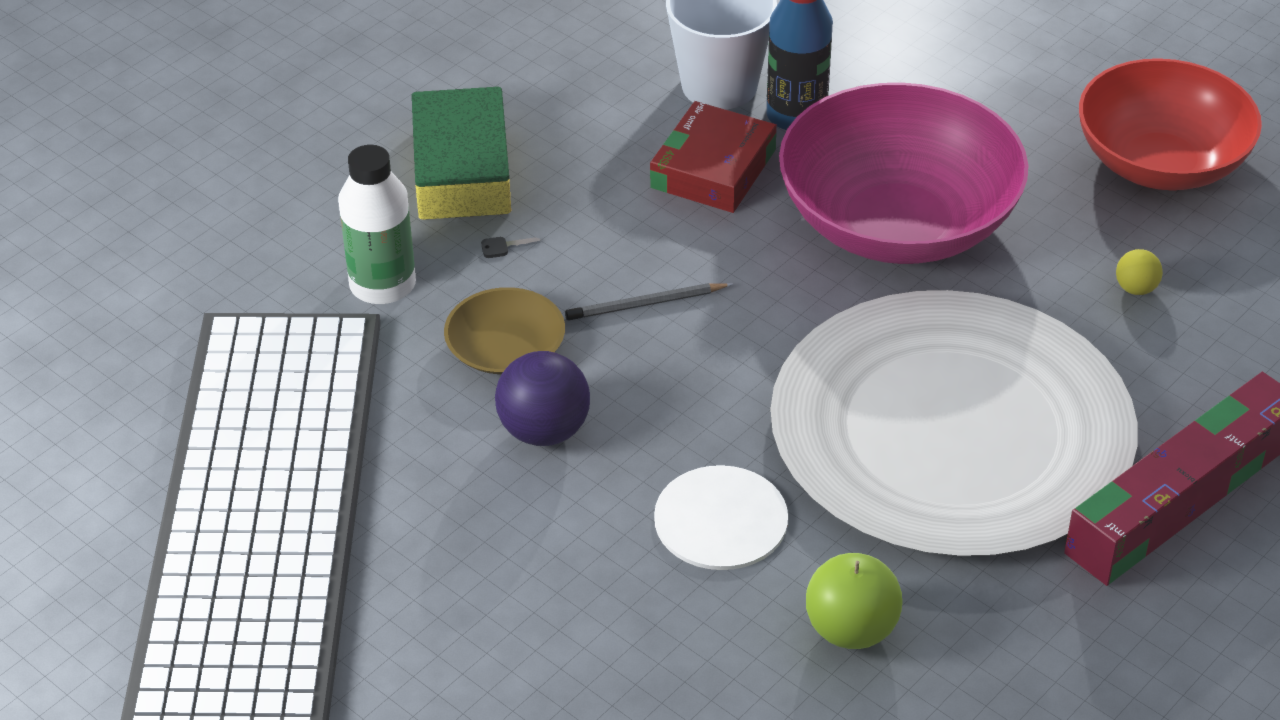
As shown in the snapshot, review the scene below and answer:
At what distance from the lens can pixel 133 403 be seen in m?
1.74

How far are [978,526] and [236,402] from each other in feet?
1.73

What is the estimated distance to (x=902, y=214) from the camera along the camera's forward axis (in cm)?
186.9

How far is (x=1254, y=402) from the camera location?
65.60 inches

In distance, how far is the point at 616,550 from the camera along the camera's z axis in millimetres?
1636

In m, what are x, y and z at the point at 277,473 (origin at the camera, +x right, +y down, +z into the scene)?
(-0.250, 0.078, 1.665)

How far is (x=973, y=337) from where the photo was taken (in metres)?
1.77

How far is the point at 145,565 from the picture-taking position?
5.345ft

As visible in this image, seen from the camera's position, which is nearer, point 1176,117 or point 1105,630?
point 1105,630

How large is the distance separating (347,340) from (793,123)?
386mm

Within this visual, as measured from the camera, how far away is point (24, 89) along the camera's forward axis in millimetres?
1991

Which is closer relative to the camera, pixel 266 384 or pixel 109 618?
pixel 109 618

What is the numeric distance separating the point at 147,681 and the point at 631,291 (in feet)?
1.60

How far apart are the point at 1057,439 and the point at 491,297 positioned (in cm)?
42.7

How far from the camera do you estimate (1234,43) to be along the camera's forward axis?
2.02 m

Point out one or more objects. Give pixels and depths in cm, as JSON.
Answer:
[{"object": "sponge", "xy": [460, 153], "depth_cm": 186.8}, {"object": "plate", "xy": [952, 421], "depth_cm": 171.3}]

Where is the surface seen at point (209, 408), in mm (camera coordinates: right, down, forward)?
(-305, 34, 1710)

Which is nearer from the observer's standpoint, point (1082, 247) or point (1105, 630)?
point (1105, 630)
